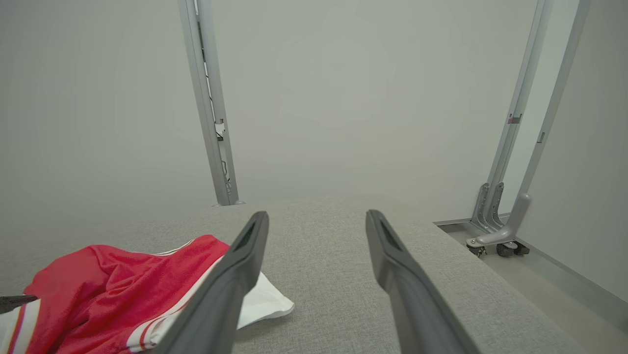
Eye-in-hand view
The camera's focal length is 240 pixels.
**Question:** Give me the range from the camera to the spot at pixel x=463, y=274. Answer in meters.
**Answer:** 0.317m

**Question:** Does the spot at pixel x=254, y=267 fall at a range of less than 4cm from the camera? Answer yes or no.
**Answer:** No

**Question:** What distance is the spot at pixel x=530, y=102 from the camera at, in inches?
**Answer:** 32.5in

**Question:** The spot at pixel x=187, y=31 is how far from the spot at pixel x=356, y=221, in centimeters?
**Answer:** 64.2cm

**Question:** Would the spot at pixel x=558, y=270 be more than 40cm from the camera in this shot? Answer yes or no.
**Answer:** Yes

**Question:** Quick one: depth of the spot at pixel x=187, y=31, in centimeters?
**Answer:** 60.9cm

